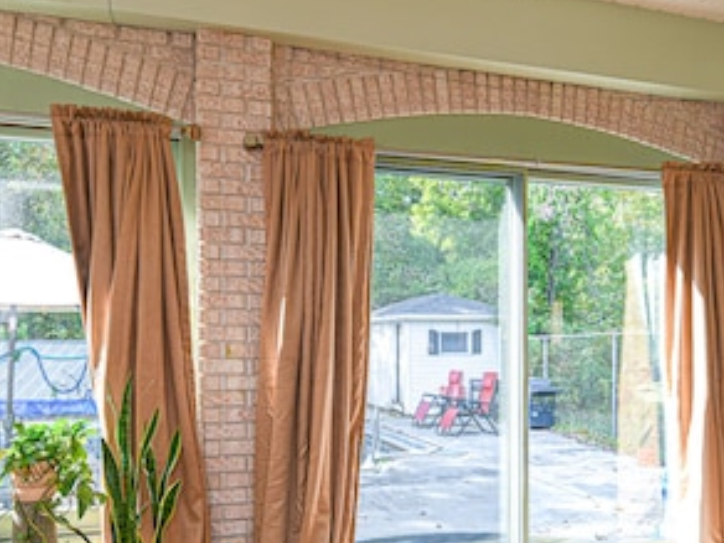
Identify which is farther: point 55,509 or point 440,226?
point 440,226

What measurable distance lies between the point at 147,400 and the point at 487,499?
1.92 meters

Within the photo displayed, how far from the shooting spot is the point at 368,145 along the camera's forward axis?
3.19 meters

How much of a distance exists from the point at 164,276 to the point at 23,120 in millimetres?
898

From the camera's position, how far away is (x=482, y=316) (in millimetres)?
3732

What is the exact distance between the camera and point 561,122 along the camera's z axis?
12.5 feet

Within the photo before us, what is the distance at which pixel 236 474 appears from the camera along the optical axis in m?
3.00

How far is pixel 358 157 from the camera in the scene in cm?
316

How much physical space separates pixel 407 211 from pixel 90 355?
1722mm

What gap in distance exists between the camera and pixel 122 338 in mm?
2778

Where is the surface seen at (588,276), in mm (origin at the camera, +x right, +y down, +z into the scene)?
(1291, 46, 3974)

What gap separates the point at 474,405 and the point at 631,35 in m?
2.06

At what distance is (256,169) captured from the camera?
10.3 feet

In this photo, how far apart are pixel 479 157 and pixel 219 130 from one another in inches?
52.6

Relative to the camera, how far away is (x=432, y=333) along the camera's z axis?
3.64m

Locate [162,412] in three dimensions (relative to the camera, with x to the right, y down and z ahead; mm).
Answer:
(-838, 600, 2824)

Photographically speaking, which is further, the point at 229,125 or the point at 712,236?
the point at 712,236

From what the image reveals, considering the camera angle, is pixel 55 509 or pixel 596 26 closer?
pixel 55 509

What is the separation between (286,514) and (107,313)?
1.14m

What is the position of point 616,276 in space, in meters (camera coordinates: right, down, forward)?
(1.47, 0.05, 4.05)

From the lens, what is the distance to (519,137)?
12.2 feet
